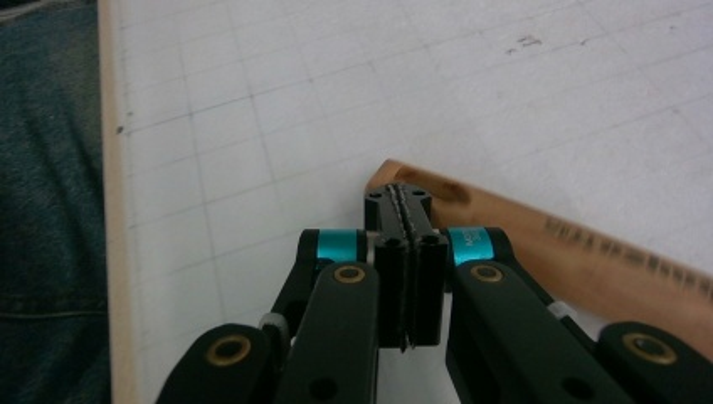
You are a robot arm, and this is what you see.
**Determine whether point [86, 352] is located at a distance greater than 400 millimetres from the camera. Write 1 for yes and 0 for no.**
0

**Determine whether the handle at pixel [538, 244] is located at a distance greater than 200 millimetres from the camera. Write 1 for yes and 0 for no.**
0

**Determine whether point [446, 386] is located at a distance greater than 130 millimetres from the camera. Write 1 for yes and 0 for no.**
0

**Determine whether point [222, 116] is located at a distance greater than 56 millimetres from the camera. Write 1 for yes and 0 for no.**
1

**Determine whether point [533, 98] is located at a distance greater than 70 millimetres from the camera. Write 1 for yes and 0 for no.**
1

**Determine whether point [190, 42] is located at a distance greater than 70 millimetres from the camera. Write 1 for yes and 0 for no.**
1

